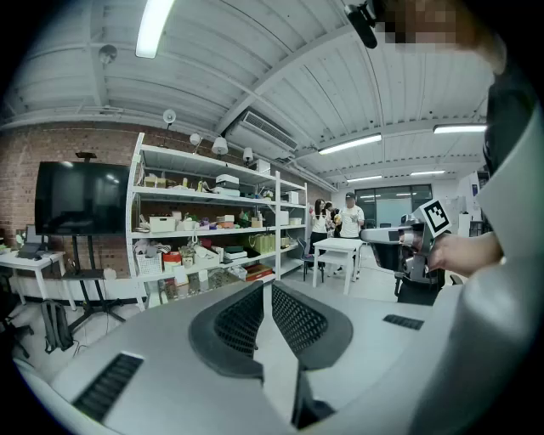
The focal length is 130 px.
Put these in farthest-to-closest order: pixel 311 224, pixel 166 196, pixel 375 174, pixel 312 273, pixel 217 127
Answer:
pixel 375 174 > pixel 311 224 > pixel 312 273 > pixel 217 127 > pixel 166 196

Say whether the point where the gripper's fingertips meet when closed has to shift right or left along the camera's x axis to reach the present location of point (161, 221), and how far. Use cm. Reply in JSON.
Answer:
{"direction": "left", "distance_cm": 97.5}

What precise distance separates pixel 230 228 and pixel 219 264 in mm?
453

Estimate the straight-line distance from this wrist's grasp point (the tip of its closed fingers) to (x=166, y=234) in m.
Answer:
1.33

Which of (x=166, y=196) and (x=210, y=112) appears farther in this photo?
(x=210, y=112)

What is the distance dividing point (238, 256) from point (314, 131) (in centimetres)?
258.8

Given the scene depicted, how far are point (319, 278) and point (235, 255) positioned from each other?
163.4 centimetres

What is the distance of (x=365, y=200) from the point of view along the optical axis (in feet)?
15.88

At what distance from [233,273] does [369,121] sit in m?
3.18

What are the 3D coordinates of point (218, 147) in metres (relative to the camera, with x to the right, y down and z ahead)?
(-0.614, -0.858, 1.431)

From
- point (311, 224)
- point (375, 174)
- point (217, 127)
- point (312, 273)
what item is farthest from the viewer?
point (375, 174)

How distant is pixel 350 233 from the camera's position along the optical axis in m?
2.16

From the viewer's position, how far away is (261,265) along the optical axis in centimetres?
223.1

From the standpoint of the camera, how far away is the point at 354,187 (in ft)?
16.67

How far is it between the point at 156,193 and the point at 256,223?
49.16 inches

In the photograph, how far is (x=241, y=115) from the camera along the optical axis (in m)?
1.62

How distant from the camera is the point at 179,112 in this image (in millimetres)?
1461

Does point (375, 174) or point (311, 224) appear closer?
point (311, 224)

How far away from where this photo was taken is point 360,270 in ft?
7.48

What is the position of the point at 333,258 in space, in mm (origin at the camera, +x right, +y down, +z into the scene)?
(938, 613, 1686)

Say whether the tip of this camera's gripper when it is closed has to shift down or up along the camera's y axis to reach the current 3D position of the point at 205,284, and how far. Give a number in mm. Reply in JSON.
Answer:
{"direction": "down", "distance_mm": 481}

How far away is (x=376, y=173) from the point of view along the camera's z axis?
3530 millimetres

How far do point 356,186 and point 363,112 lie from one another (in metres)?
4.35

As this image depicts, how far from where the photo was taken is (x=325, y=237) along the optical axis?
2.53m

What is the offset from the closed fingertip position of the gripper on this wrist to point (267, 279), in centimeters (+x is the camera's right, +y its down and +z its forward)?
(-2.5, 96.4, 184.4)

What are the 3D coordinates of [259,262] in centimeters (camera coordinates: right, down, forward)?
(-17.3, 93.2, 246.8)

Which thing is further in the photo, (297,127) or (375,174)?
(375,174)
